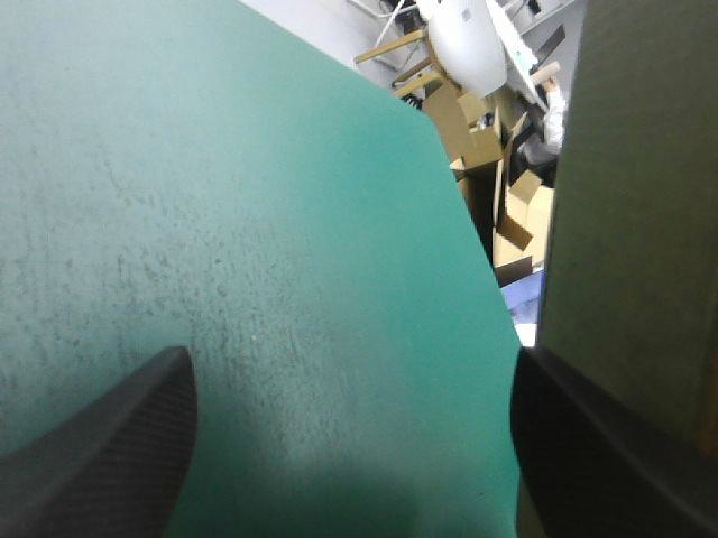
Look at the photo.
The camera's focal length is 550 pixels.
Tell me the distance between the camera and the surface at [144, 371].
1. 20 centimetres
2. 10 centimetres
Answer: 2.
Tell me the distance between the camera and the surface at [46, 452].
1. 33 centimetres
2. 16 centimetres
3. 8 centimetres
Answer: 3.
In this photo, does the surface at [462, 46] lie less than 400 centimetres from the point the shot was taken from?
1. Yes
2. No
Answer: 1.
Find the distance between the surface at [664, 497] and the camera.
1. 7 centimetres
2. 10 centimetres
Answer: 1.
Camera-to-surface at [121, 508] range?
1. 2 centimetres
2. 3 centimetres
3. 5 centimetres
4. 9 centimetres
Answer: 4.
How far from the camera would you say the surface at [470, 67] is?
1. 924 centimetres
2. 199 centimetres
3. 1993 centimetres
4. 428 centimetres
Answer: 2.
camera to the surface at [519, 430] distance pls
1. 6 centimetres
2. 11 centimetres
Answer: 2.
